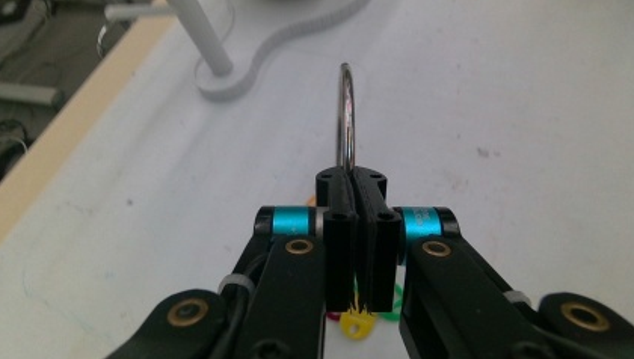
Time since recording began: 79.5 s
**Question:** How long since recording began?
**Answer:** 79.5 s

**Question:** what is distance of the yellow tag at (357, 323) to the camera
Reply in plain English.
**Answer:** The yellow tag at (357, 323) lies at roughly 20.5 cm from the camera.

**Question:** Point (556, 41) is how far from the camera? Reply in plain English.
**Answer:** Point (556, 41) has a depth from the camera of 27.1 cm.

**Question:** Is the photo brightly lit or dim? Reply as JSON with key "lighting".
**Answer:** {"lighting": "dim"}

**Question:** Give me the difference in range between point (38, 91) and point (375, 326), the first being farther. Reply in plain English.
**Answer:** Behind point (375, 326), at a greater camera distance, sits point (38, 91), by 103.0 cm.

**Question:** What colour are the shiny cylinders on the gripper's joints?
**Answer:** They are bright blue.

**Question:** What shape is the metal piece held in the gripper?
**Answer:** It is long and thin, like a slim rod.

